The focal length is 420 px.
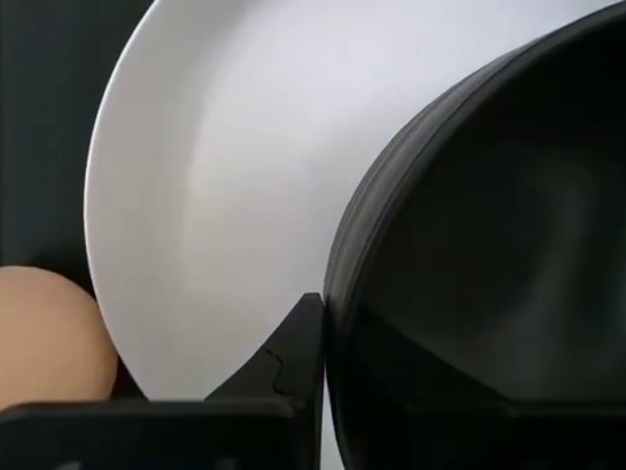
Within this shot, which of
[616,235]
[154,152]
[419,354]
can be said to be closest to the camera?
[419,354]

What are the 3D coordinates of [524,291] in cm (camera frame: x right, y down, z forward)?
(7.1, 1.9, 14.5)

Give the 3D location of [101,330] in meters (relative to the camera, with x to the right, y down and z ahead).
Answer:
(-0.096, 0.043, 0.184)

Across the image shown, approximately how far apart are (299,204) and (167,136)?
66 mm

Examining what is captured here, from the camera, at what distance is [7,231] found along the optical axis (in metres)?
0.202

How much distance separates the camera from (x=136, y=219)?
18.2 centimetres

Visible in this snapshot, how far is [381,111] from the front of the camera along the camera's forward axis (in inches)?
7.72

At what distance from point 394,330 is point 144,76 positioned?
0.487 ft

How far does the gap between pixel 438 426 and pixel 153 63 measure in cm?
17.3

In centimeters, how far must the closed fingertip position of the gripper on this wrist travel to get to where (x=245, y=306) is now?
9.8

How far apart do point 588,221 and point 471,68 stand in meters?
0.089

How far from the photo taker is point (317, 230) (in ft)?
0.665

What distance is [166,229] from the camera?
0.613ft

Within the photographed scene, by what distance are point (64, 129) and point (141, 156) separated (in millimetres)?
54

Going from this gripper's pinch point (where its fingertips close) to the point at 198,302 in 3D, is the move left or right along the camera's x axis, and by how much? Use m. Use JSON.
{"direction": "left", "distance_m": 0.057}

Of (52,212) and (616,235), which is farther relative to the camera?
(52,212)

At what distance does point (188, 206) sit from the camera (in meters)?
0.189

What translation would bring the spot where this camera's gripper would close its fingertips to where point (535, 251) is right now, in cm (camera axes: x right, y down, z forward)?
(6.9, -1.5, 3.3)

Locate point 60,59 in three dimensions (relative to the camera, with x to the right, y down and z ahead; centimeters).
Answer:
(-12.2, -8.5, 19.6)

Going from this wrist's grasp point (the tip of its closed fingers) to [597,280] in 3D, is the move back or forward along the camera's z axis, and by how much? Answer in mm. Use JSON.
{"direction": "forward", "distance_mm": 34}

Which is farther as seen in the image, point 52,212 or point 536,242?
point 52,212

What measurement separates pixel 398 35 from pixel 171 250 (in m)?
0.138

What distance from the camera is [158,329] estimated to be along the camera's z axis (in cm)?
18.6

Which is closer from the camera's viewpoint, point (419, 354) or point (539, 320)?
point (419, 354)

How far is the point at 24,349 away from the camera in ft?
0.466

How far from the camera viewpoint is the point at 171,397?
0.190 m

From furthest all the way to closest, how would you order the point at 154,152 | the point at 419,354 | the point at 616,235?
the point at 154,152, the point at 616,235, the point at 419,354
